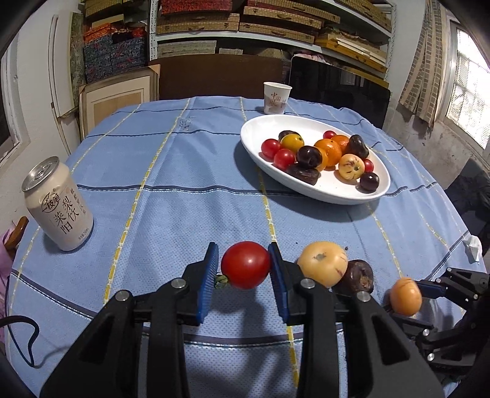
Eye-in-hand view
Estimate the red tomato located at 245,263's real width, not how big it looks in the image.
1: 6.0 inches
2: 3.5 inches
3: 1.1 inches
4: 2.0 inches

3

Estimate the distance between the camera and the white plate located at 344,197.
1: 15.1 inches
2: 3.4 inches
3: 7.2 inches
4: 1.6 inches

3

